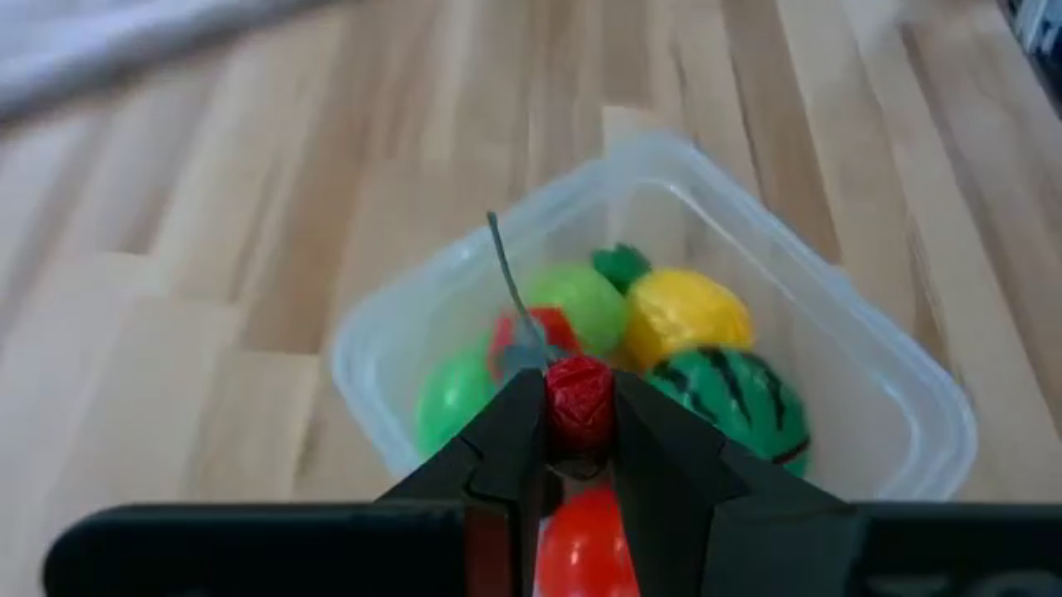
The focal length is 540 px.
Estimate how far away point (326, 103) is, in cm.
31.6
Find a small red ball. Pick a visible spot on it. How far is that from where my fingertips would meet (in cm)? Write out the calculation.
Where the fingertips would meet: pixel (585, 397), depth ≈ 11.0 cm
Small red ball: pixel (581, 408), depth ≈ 9.4 cm
Forward = object depth - fingertip depth = 9.4 - 11.0 = -1.6 cm
Right of the fingertips ≈ -0.2 cm
Down from the fingertips ≈ -0.1 cm
Straight-line distance = sqrt(forward^2 + right^2 + down^2) = sqrt((-1.6)^2 + (-0.2)^2 + (-0.1)^2) = 1.6 cm
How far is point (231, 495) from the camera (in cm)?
21.9
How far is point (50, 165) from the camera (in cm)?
28.0
